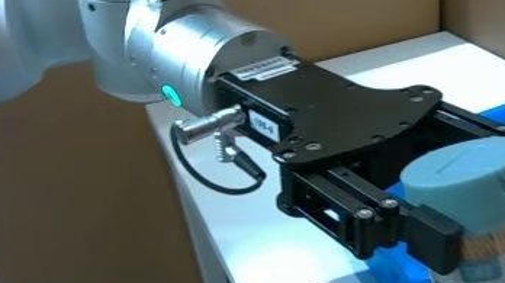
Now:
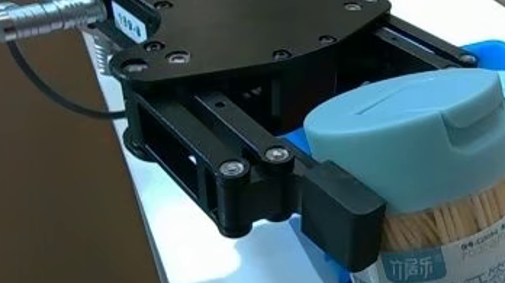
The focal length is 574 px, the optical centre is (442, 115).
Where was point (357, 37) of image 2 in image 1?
[423, 120]
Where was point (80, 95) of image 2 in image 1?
[151, 183]
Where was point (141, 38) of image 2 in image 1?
[273, 134]
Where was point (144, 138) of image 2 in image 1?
[294, 201]
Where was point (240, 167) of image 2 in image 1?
[369, 212]
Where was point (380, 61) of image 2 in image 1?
[440, 135]
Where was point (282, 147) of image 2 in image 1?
[391, 197]
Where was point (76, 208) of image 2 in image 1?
out of view
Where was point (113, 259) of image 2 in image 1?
out of view
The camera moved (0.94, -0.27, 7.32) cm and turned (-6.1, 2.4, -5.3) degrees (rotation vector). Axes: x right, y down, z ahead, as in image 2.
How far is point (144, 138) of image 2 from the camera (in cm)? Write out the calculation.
Same point in image 1: (294, 201)
Lens distortion: small
Corrected for the turn = (294, 201) rotated by (6.1, -2.4, 5.3) degrees = (265, 125)
Shift in x = 265 - 144 = 121 px
Pixels from centre = 265 - 442 = -177 px
Depth = (focal length * move right - pixels from centre * move ahead) / shift = (574 * 0.94 - (-177) * 7.32) / 121 = (539.56 - (-1295.64)) / 121 = 1835.2 / 121 = 15.2 cm
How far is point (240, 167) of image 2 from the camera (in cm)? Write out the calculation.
Same point in image 1: (369, 212)
Lens distortion: small
Corrected for the turn = (369, 212) rotated by (6.1, -2.4, 5.3) degrees = (340, 142)
Shift in x = 340 - 240 = 100 px
Pixels from centre = 340 - 442 = -102 px
Depth = (focal length * move right - pixels from centre * move ahead) / shift = (574 * 0.94 - (-102) * 7.32) / 100 = (539.56 - (-746.64)) / 100 = 1286.2 / 100 = 12.9 cm
